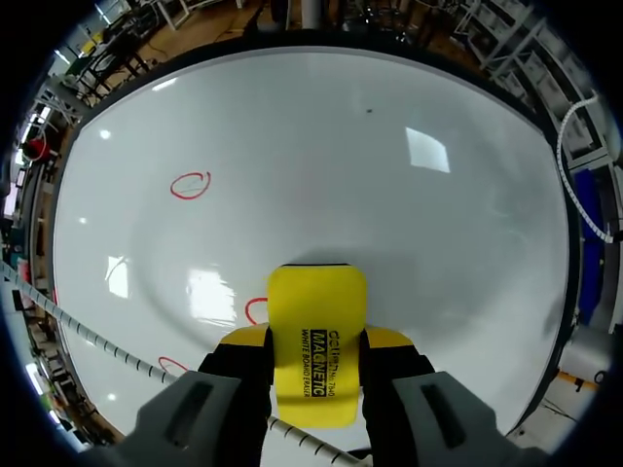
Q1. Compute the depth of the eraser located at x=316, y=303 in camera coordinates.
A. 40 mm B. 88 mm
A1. B

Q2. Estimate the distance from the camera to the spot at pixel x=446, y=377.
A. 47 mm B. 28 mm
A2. A

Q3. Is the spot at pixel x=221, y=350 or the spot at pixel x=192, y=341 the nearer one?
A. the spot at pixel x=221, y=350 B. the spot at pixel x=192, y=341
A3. A

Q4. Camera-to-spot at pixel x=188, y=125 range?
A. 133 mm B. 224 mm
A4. A

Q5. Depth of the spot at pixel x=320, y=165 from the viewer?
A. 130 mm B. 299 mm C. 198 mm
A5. A

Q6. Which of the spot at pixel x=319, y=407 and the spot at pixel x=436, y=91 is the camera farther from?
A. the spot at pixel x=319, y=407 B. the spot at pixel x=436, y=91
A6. B

